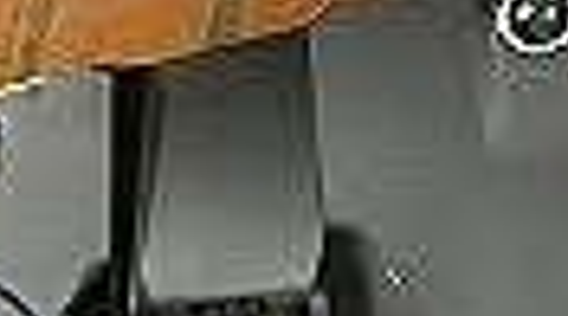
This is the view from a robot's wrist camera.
1. Please verify whether the lens is less than 100 cm from pixel <145, 254>.
Options: Yes | No
Yes
2. How much distance lies between pixel <538, 93> and pixel <145, 254>, point to point?
Options: 20.8 cm | 35.0 cm
35.0 cm
3. As seen in the photo, which lies farther from the camera: pixel <538, 93> or pixel <16, 93>?
Options: pixel <16, 93> | pixel <538, 93>
pixel <16, 93>
4. how far is it pixel <480, 145> to pixel <306, 196>
Options: 31.0 cm | 7.0 cm | 14.7 cm | 3.3 cm
14.7 cm
5. How far is pixel <364, 286> from where the picture was taken?
Options: 40.3 cm | 84.4 cm
40.3 cm
6. Relative to pixel <480, 145>, how far back does pixel <306, 196> sit?
Options: 7.6 cm | 4.6 cm
7.6 cm
7. What distance is pixel <442, 267> from the camera at?
Options: 38.8 cm | 61.5 cm | 97.5 cm | 24.5 cm
38.8 cm
8. Now find how far pixel <16, 93> is from pixel <442, 267>.
Options: 42.3 cm | 24.3 cm | 128.4 cm | 73.7 cm
42.3 cm
